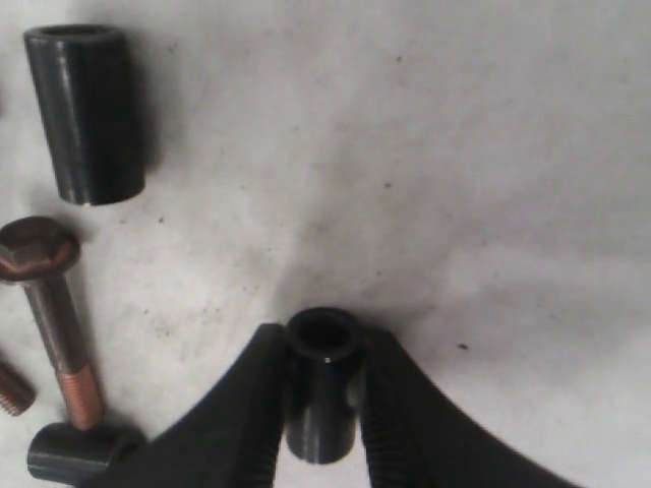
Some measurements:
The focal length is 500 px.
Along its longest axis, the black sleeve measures 37 millimeters.
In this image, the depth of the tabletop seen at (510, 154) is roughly 94 millimeters.
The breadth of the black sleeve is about 16 millimeters.
